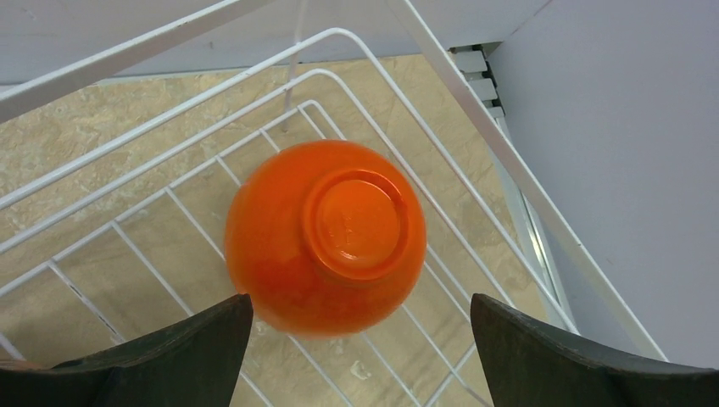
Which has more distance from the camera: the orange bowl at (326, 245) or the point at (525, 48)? the point at (525, 48)
